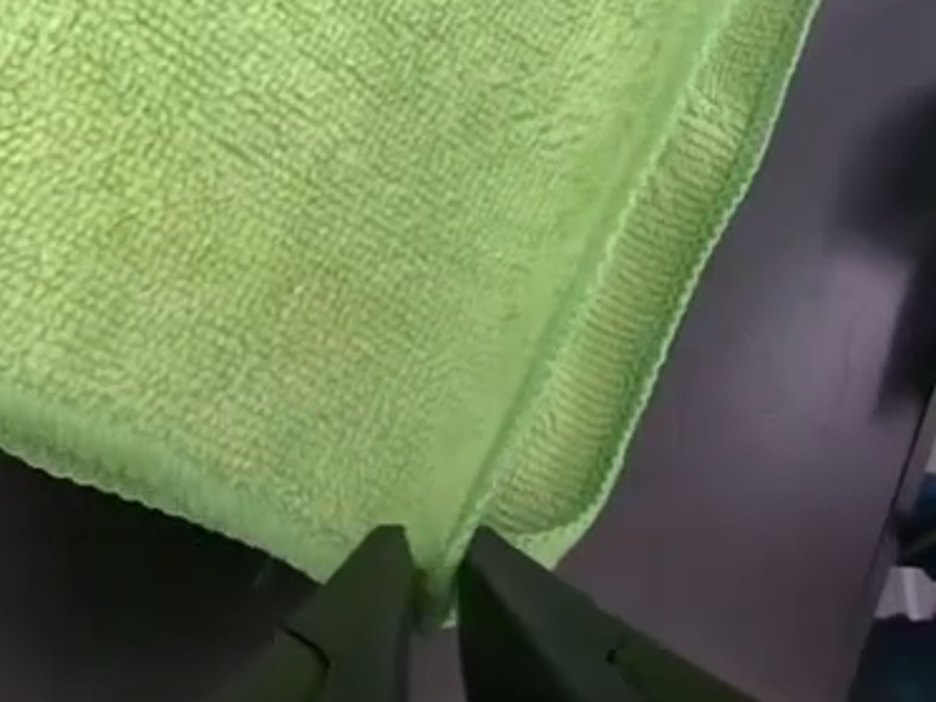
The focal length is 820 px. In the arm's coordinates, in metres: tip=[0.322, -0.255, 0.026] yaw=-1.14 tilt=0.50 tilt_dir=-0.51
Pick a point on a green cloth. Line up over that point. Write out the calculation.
Green cloth: at (257, 227)
Where the gripper would land: (385, 545)
Gap right in the image ~ -0.021 m
Gap up in the image ~ 0.046 m
Image right, in the arm's axes = (cos(yaw), sin(yaw)) = (cos(-1.14), sin(-1.14)) = (0.418, -0.909)
Image up, in the arm's axes = (-sin(yaw), cos(yaw)) = (0.909, 0.418)
Move = gap right * image right + gap up * image up = -0.021 * (0.418, -0.909) + 0.046 * (0.909, 0.418) = (0.033, 0.038) m
Target = tip + move = (0.322, -0.255) + (0.033, 0.038) = (0.355, -0.217) m
Distance to move = sqrt(0.033**2 + 0.038**2) = 0.050 m
Lined up before the move (within 0.02 m)? 0.050 >= 0.02, so no
